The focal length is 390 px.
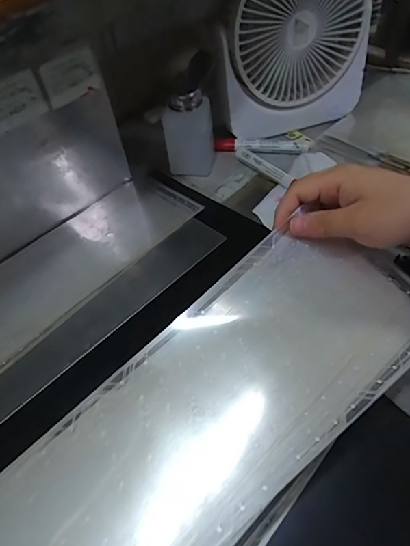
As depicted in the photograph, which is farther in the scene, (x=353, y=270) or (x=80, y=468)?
(x=353, y=270)

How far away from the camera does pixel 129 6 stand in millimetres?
288

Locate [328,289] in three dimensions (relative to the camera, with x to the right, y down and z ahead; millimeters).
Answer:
(107, 15, 335)

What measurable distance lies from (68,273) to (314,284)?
0.301 metres

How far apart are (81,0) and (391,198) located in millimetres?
247

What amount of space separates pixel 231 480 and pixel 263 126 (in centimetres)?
46.7

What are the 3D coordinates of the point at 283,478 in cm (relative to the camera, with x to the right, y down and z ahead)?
(5.1, 13.5, 24.2)

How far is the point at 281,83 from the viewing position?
545 mm

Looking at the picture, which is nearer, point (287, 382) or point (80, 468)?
point (80, 468)

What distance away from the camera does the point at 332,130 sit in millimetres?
568

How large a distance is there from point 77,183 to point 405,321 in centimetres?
37.2

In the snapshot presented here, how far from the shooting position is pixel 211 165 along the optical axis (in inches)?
21.38

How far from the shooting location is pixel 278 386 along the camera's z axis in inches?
11.16

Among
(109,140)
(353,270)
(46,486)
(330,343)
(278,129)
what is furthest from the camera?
(278,129)

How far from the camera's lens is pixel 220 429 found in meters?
0.265

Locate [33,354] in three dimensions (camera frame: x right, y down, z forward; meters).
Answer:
(-0.159, 0.078, 0.371)

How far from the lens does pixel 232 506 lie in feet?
0.763

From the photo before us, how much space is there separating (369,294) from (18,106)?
1.192 feet

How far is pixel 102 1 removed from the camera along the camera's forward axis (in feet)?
0.899

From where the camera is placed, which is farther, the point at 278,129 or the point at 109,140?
the point at 278,129

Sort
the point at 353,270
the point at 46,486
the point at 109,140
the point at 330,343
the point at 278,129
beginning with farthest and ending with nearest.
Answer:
the point at 278,129 → the point at 109,140 → the point at 353,270 → the point at 330,343 → the point at 46,486

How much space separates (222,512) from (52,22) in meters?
0.315

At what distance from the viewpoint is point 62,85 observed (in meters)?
0.417
